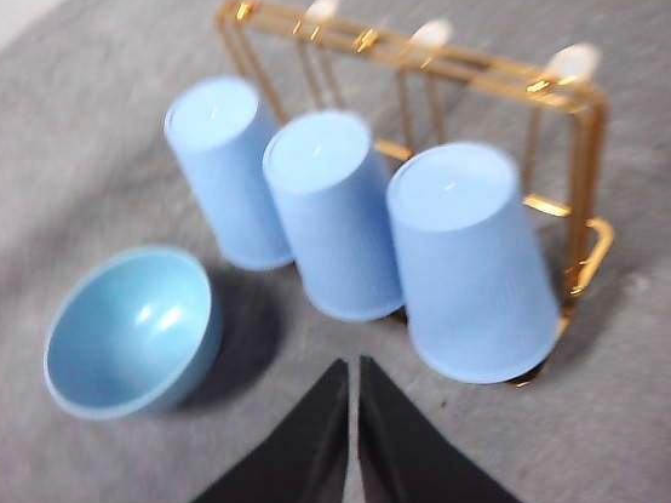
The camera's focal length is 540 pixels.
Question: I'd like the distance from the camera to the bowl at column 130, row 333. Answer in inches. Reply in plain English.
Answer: Seen from the camera, the bowl at column 130, row 333 lies at a depth of 16.1 inches.

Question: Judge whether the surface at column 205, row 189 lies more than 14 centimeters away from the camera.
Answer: Yes

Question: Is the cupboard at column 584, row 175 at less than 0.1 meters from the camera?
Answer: No

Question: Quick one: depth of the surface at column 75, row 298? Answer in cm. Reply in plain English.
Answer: The surface at column 75, row 298 appears at a camera distance of 38.8 centimeters.

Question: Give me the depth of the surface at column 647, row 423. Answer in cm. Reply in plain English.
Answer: Looking through the camera, the surface at column 647, row 423 is about 29.5 centimeters away.

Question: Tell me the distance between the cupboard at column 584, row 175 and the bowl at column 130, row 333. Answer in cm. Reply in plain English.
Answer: The cupboard at column 584, row 175 and the bowl at column 130, row 333 are 32.6 centimeters apart.

